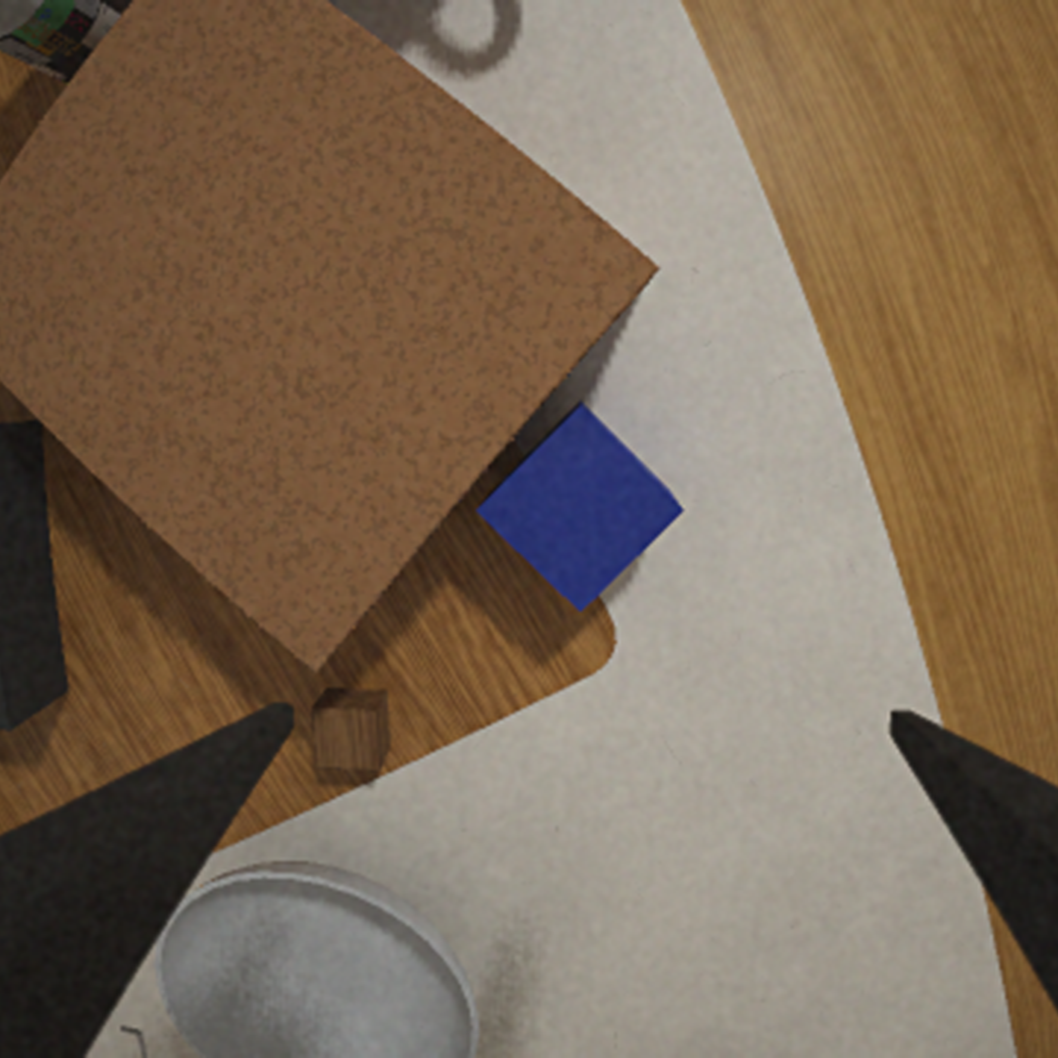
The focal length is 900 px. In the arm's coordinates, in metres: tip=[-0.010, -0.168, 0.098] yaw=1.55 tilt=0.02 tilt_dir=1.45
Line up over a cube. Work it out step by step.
Cube: at (580, 506)
Going straight down, the gripper lands at: (586, 524)
Error right in the image: about -0.002 m
Error up in the image: about 0.007 m
Image right, in the arm's axes = (cos(yaw), sin(yaw)) = (cos(1.55), sin(1.55)) = (0.021, 1.000)
Image up, in the arm's axes = (-sin(yaw), cos(yaw)) = (-1.000, 0.021)
Move = error right * image right + error up * image up = -0.002 * (0.021, 1.000) + 0.007 * (-1.000, 0.021) = (-0.007, -0.002) m
New position = tip + move = (-0.010, -0.168) + (-0.007, -0.002) = (-0.017, -0.170) m
Distance to move = sqrt((-0.007)^2 + (-0.002)^2) = 0.007 m
Lined up to begin with (within 0.02 m)? 0.007 < 0.02, so yes
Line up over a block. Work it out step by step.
Block: at (351, 730)
Going straight down, the gripper lands at: (586, 524)
Error right in the image: about -0.093 m
Error up in the image: about -0.088 m
Image right, in the arm's axes = (cos(yaw), sin(yaw)) = (cos(1.55), sin(1.55)) = (0.021, 1.000)
Image up, in the arm's axes = (-sin(yaw), cos(yaw)) = (-1.000, 0.021)
Move = error right * image right + error up * image up = -0.093 * (0.021, 1.000) + (-0.088) * (-1.000, 0.021) = (0.086, -0.095) m
New position = tip + move = (-0.010, -0.168) + (0.086, -0.095) = (0.076, -0.263) m
Distance to move = sqrt(0.086^2 + (-0.095)^2) = 0.128 m
Lined up to begin with (within 0.02 m)? 0.128 >= 0.02, so no
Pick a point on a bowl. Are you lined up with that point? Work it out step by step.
Bowl: at (312, 971)
Going straight down, the gripper lands at: (586, 524)
Error right in the image: about -0.133 m
Error up in the image: about -0.233 m
Image right, in the arm's axes = (cos(yaw), sin(yaw)) = (cos(1.55), sin(1.55)) = (0.021, 1.000)
Image up, in the arm's axes = (-sin(yaw), cos(yaw)) = (-1.000, 0.021)
Move = error right * image right + error up * image up = -0.133 * (0.021, 1.000) + (-0.233) * (-1.000, 0.021) = (0.230, -0.138) m
New position = tip + move = (-0.010, -0.168) + (0.230, -0.138) = (0.220, -0.306) m
Distance to move = sqrt(0.230^2 + (-0.138)^2) = 0.268 m
Lined up (within 0.02 m)? 0.268 >= 0.02, so no
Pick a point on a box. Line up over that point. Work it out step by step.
Box: at (280, 298)
Going straight down, the gripper lands at: (586, 524)
Error right in the image: about -0.098 m
Error up in the image: about 0.077 m
Image right, in the arm's axes = (cos(yaw), sin(yaw)) = (cos(1.55), sin(1.55)) = (0.021, 1.000)
Image up, in the arm's axes = (-sin(yaw), cos(yaw)) = (-1.000, 0.021)
Move = error right * image right + error up * image up = -0.098 * (0.021, 1.000) + 0.077 * (-1.000, 0.021) = (-0.079, -0.096) m
New position = tip + move = (-0.010, -0.168) + (-0.079, -0.096) = (-0.089, -0.264) m
Distance to move = sqrt((-0.079)^2 + (-0.096)^2) = 0.124 m
Lined up to begin with (within 0.02 m)? 0.124 >= 0.02, so no
